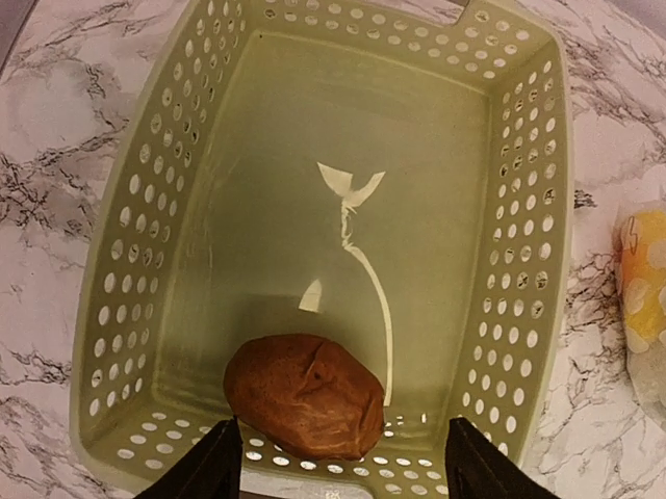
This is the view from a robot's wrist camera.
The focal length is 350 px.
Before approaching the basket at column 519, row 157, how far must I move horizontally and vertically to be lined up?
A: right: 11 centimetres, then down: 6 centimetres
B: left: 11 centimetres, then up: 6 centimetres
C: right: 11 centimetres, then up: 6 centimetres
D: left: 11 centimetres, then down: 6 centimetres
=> C
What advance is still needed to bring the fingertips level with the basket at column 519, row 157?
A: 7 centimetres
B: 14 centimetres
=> B
